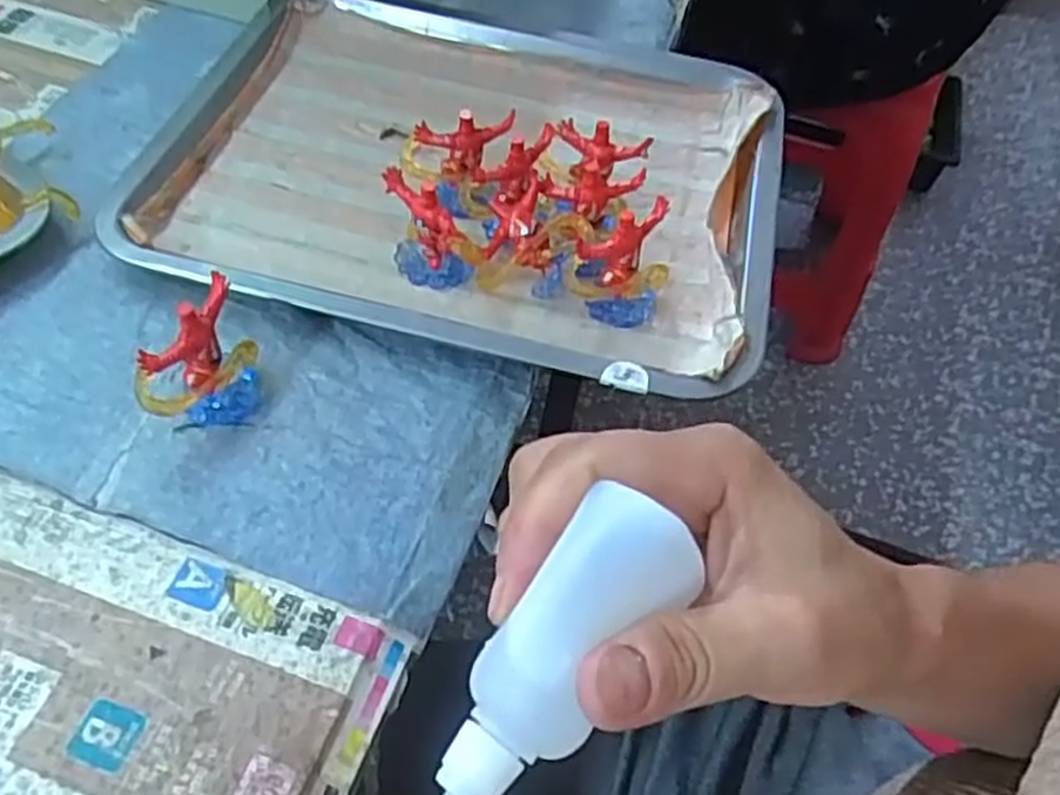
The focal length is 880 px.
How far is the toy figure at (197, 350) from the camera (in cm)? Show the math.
Endpoints: (214, 272), (213, 427)
Physical size ≈ 6.3 cm
Size in pixels = √((214 - 213)² + (427 - 272)²) = 155 px
Depth = focal length × physical size / size in pixels = 880 × 6.3 / 155 = 35.8 cm
